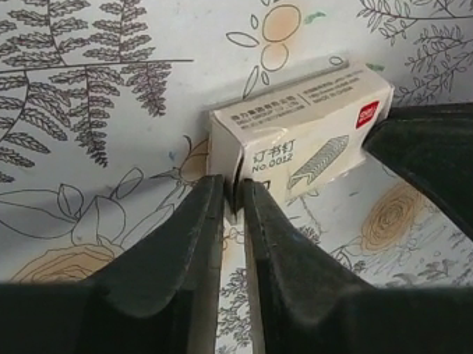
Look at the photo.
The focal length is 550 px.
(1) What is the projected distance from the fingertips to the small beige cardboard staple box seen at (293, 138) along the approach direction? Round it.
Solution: about 0.01 m
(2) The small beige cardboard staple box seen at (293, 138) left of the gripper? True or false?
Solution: false
